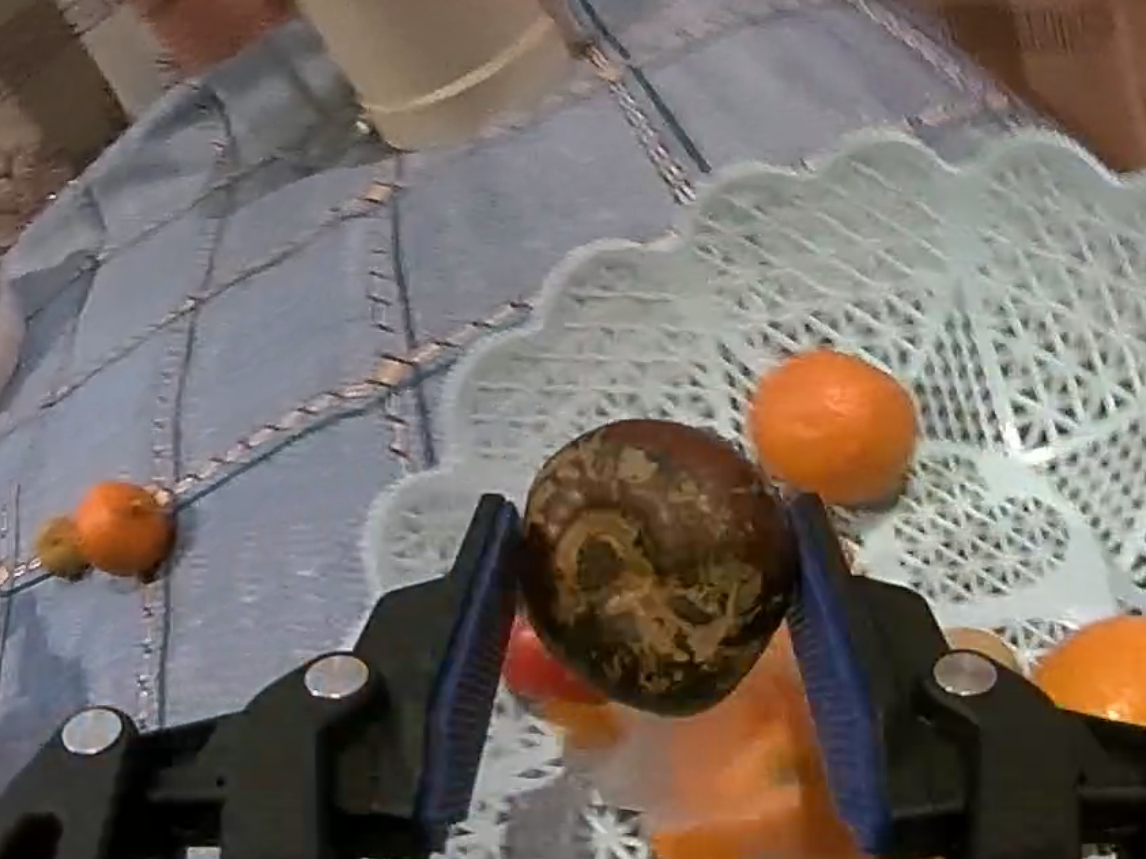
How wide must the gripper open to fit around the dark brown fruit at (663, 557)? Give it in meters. 0.040 metres
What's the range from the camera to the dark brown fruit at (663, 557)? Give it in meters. 0.107 metres
